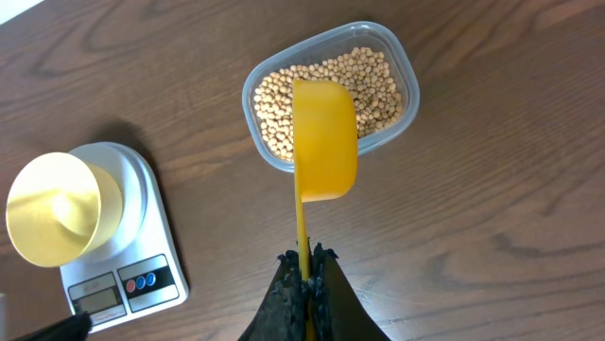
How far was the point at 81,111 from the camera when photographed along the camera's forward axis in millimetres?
426

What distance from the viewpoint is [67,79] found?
0.437m

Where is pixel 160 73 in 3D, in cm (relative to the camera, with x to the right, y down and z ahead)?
(-18.6, -12.7, 40.8)

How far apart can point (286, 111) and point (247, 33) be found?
157 millimetres

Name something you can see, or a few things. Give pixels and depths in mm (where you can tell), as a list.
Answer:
- clear tub [402,65]
- yellow scoop [324,142]
- bowl [52,208]: 356 mm

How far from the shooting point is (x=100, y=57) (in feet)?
1.409

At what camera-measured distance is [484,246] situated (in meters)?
0.312

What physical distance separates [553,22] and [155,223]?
1.614 feet

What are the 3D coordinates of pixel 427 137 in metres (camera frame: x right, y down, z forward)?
(0.140, -0.034, 0.334)

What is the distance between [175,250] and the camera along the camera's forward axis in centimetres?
36.4

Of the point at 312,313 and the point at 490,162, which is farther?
the point at 490,162

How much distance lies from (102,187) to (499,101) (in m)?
0.426

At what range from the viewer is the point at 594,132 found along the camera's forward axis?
30.4 cm

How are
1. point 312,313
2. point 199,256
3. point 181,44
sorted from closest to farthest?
point 312,313 → point 199,256 → point 181,44

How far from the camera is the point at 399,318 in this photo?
0.320 meters

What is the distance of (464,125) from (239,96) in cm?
26.2

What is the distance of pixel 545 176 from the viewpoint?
12.12 inches

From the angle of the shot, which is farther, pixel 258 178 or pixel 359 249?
pixel 258 178
